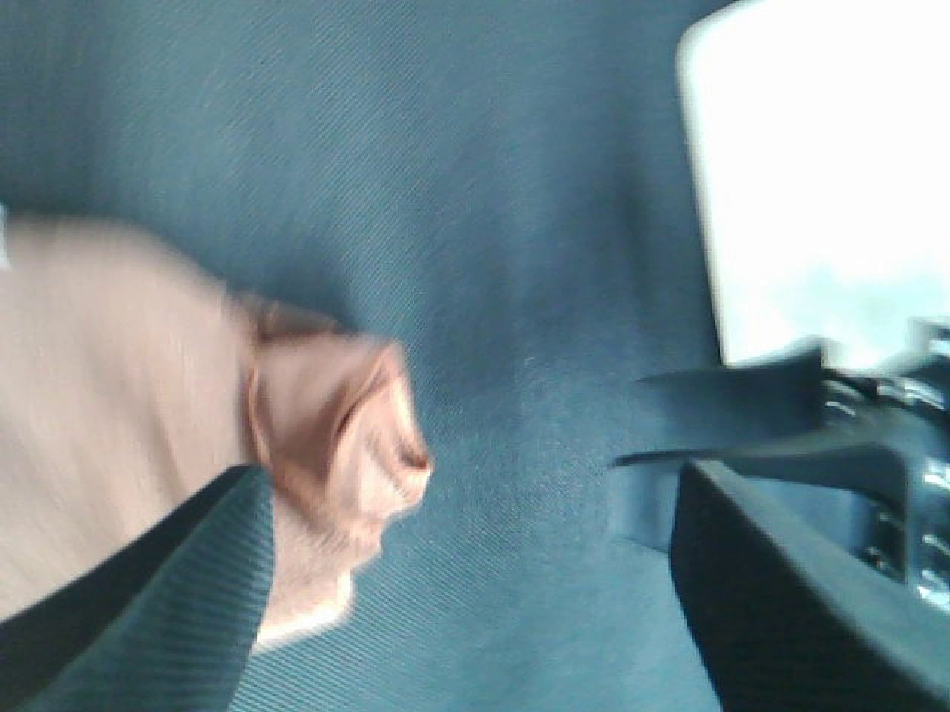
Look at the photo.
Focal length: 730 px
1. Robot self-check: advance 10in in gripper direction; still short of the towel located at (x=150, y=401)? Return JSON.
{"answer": false}
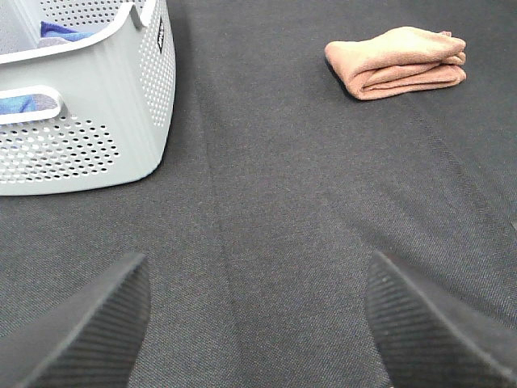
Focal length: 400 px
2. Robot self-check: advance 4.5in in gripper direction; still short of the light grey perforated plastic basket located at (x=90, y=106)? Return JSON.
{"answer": true}
